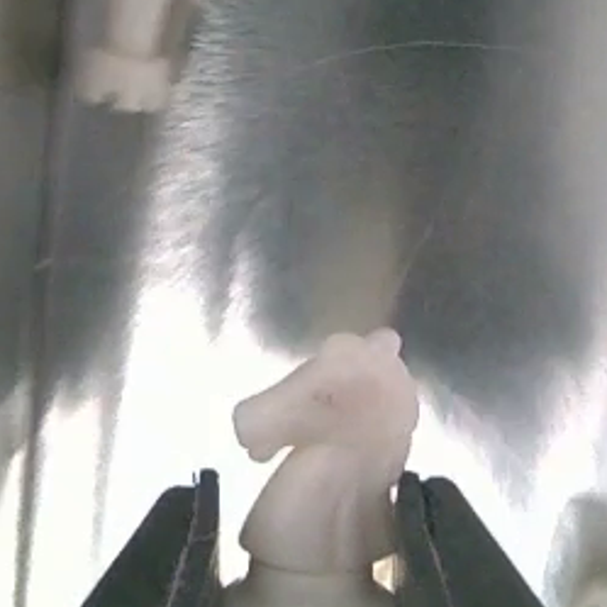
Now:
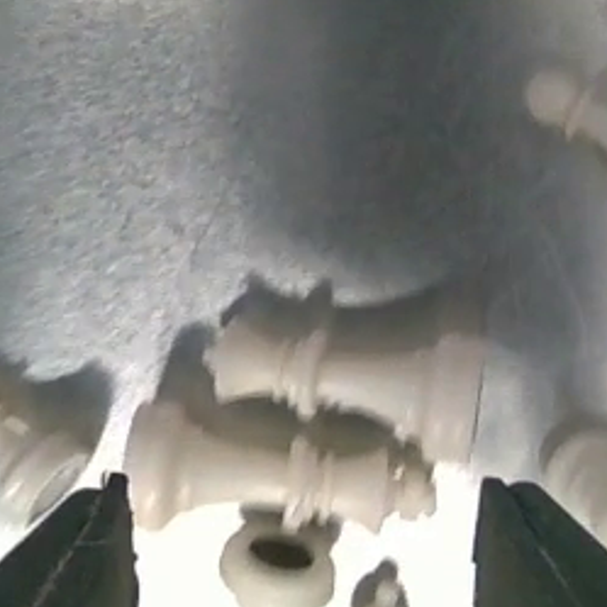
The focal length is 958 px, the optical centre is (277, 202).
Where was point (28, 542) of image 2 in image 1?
on the gripper
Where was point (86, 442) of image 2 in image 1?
hidden
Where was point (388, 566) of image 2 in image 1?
out of view
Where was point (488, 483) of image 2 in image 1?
on the gripper
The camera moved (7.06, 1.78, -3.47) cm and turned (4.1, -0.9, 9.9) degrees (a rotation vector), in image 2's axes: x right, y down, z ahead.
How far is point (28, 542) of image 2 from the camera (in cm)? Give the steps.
Same point in image 1: it moves with the camera, so can't triangulate
Depth by eye ≈ 7.6 cm
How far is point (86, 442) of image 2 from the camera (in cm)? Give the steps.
Same point in image 1: hidden, so can't triangulate
Depth by eye ≈ 15.3 cm
